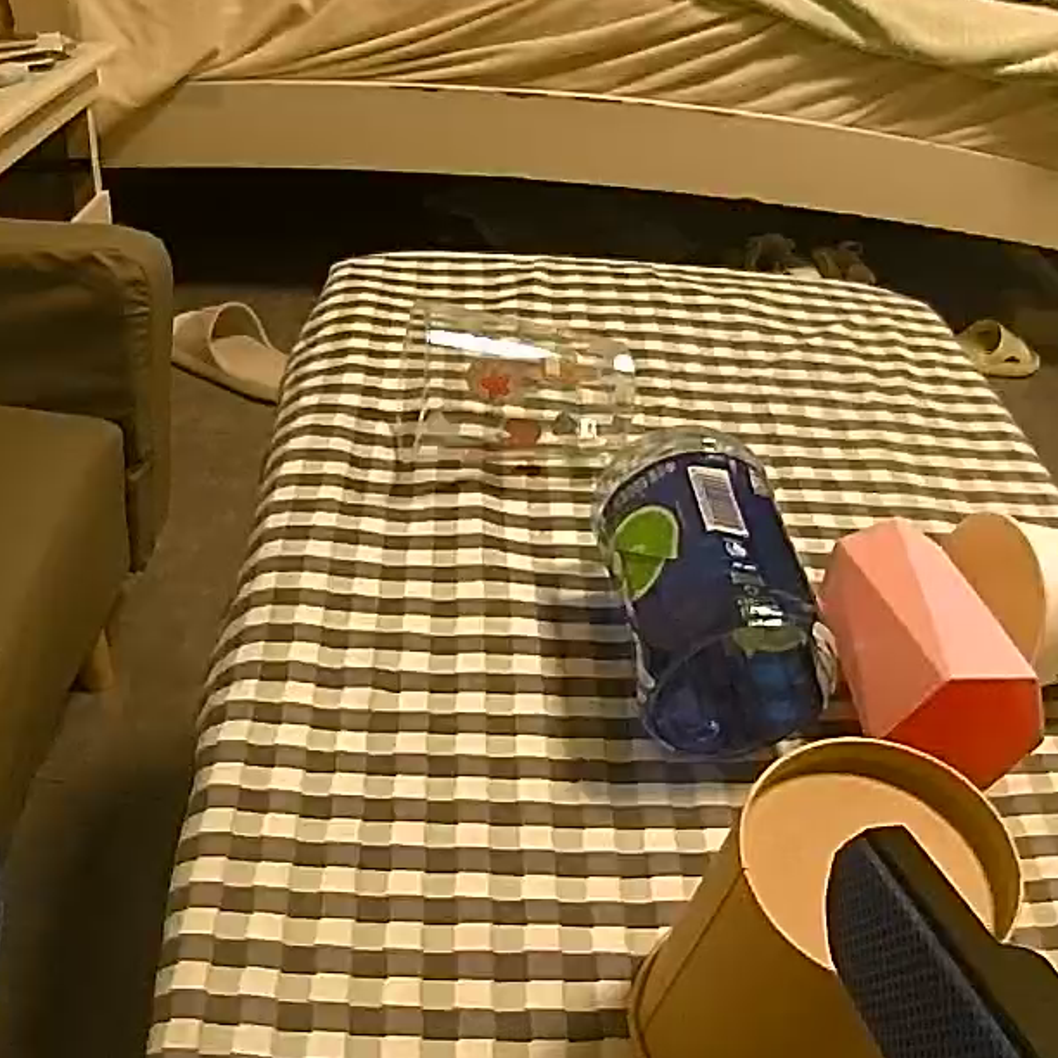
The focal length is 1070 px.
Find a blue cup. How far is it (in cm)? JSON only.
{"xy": [713, 600], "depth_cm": 32.6}
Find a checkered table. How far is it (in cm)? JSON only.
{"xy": [453, 825], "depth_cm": 32.9}
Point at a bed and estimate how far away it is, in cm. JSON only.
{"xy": [626, 47], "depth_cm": 138.6}
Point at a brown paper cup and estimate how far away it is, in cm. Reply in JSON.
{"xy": [773, 989], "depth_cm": 20.9}
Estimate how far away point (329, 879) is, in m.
0.31
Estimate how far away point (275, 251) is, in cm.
179.5
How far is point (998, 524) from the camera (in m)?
0.35
